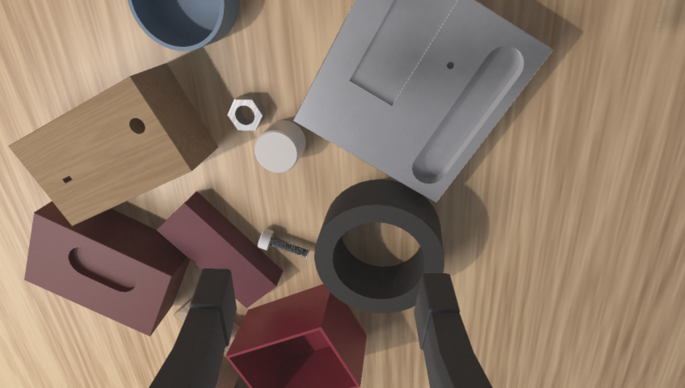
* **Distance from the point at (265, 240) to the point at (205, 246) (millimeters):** 57
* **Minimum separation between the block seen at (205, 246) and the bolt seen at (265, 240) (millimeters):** 10
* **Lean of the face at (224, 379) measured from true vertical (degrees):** 0
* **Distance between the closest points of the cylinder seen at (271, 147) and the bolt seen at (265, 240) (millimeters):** 70
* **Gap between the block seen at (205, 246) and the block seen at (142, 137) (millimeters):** 28
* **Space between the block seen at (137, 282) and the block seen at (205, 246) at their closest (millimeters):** 8
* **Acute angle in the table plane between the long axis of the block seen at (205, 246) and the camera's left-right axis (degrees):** 47
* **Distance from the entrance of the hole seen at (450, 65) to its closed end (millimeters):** 9
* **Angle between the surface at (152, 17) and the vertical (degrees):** 0
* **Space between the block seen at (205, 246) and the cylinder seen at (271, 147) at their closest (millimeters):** 84
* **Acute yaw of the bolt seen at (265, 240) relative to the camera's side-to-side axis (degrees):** 18
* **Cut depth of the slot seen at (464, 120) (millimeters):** 12
